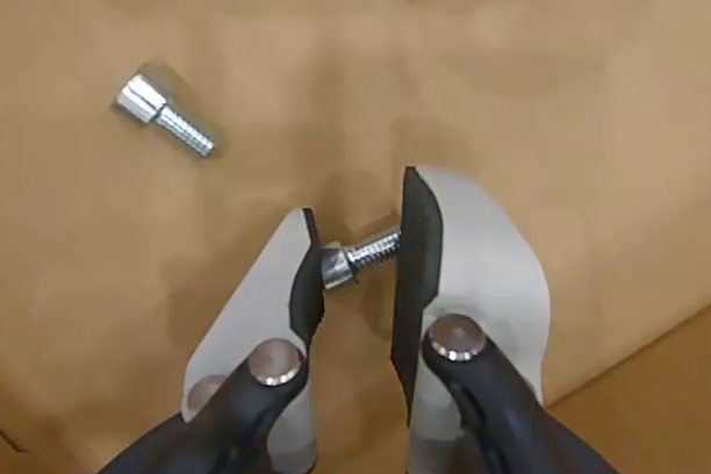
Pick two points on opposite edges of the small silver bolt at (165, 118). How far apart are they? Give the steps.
Real size ≈ 2.2 cm
Opposite edges: (127, 81), (204, 157)
Size in pixels = √((204 − 127)² + (157 − 81)²) = 108 px
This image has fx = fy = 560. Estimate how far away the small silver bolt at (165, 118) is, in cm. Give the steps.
Depth = focal length × real size / size in pixels = 560 × 2.2 / 108 = 11.4 cm
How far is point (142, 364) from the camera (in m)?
0.14
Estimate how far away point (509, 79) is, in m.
0.13
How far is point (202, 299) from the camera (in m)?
0.14
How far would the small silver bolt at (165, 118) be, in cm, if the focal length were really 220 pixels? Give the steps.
Depth = focal length × real size / size in pixels = 220 × 2.2 / 108 = 4.5 cm
